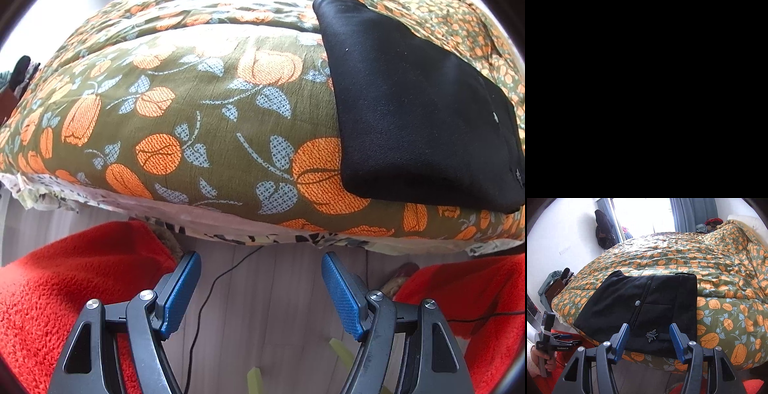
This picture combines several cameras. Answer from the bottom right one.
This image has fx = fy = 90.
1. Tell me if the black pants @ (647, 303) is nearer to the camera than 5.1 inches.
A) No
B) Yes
A) No
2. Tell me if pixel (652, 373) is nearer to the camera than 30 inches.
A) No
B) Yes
B) Yes
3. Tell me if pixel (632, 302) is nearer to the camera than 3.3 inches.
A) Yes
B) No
B) No
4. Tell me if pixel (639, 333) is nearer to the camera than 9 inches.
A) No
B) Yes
B) Yes
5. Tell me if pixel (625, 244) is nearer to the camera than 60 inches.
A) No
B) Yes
B) Yes
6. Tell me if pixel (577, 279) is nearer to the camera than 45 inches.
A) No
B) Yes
B) Yes
